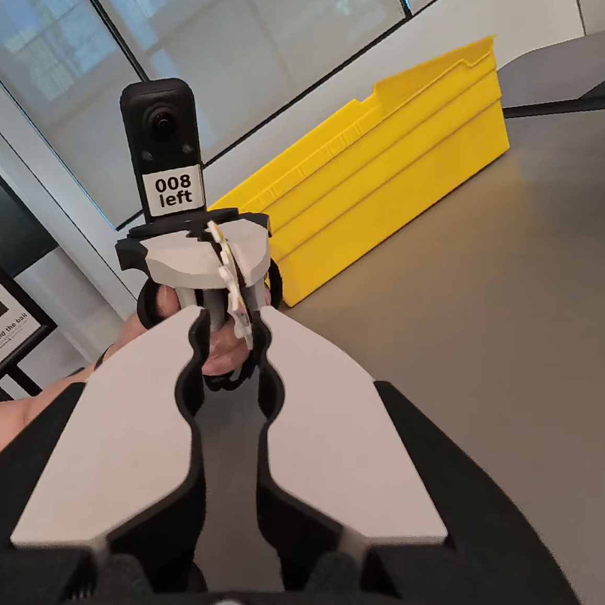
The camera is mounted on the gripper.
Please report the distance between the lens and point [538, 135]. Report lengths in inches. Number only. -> 18.3
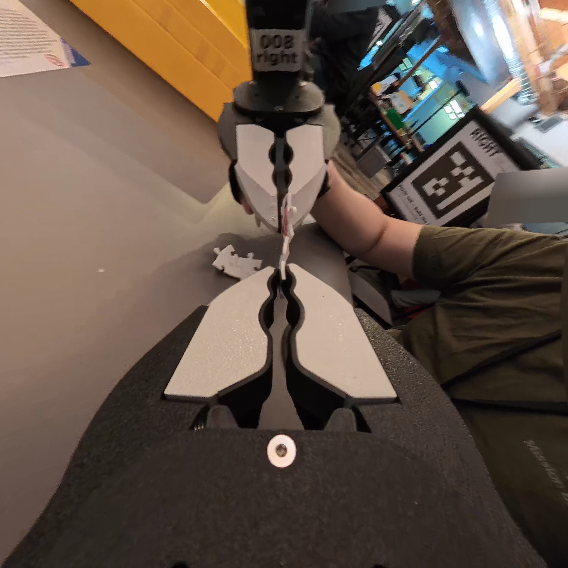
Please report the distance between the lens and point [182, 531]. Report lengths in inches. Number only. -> 1.5
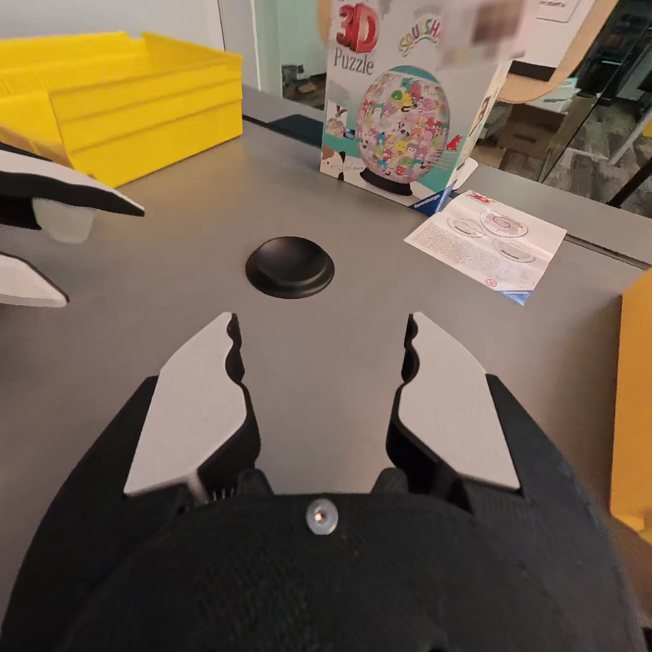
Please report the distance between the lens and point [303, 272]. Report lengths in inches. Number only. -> 10.5
